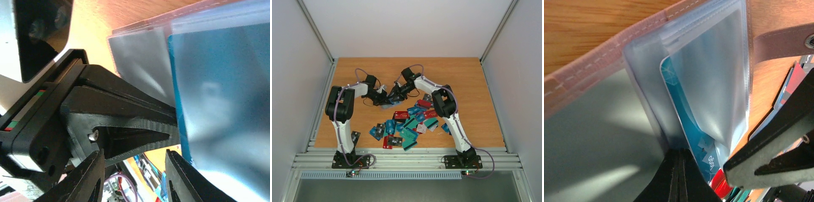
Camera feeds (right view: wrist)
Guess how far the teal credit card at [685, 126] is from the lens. 0.07 m
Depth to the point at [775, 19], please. 0.13 m
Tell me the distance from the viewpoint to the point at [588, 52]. 0.05 m
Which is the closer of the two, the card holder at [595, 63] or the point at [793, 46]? the card holder at [595, 63]
